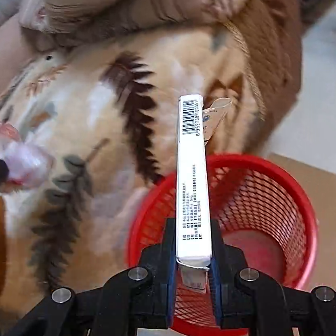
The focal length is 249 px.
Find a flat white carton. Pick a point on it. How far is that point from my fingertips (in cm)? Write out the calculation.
Where the fingertips would meet: at (190, 230), depth ~ 12.9 cm
Flat white carton: at (193, 177), depth ~ 11.6 cm
Forward = object depth - fingertip depth = 11.6 - 12.9 = -1.3 cm
Right of the fingertips ~ 0.1 cm
Down from the fingertips ~ -2.9 cm
Total distance = sqrt(forward**2 + right**2 + down**2) = sqrt((-1.3)**2 + 0.1**2 + (-2.9)**2) = 3.2 cm
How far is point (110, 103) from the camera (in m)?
0.28
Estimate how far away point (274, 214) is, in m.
0.32
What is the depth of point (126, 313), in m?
0.06
